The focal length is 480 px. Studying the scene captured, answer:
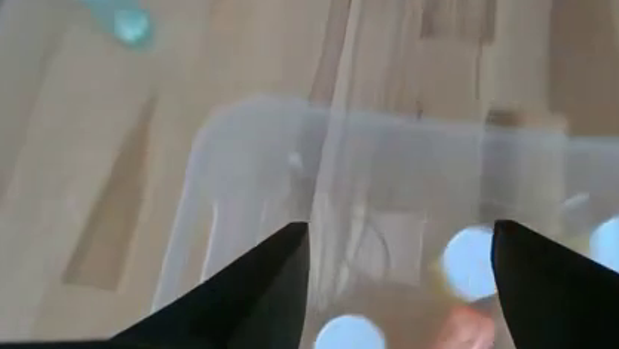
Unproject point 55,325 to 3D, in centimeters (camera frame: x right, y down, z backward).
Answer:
(-12.9, 7.7, -26.4)

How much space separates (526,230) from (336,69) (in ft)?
0.647

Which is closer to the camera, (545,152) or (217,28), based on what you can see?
(545,152)

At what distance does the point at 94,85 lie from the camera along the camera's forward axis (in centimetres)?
29.6

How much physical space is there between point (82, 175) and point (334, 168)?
0.141 meters

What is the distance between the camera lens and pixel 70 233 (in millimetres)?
275

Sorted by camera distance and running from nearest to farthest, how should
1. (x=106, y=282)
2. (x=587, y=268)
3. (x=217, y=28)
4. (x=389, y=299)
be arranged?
(x=587, y=268), (x=389, y=299), (x=106, y=282), (x=217, y=28)

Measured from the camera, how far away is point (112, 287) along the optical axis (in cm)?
26.4

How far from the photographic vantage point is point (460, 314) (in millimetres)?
226

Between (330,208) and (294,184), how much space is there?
23mm

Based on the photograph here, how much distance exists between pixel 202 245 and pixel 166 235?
2.1 centimetres

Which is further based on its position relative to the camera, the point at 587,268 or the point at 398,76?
the point at 398,76

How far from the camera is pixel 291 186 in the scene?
0.856 feet

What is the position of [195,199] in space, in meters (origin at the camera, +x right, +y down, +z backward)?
(-0.061, 0.013, -0.269)

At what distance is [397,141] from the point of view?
0.848 ft

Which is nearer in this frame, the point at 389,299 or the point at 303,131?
the point at 389,299

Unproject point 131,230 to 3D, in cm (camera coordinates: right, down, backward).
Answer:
(-9.4, 3.0, -27.0)

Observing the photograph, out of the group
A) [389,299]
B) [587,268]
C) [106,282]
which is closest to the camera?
[587,268]

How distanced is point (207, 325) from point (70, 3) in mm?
311

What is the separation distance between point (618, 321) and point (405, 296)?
0.603 ft

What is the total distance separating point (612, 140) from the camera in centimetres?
24.2

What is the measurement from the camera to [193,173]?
0.893 ft

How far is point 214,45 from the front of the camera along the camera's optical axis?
291mm
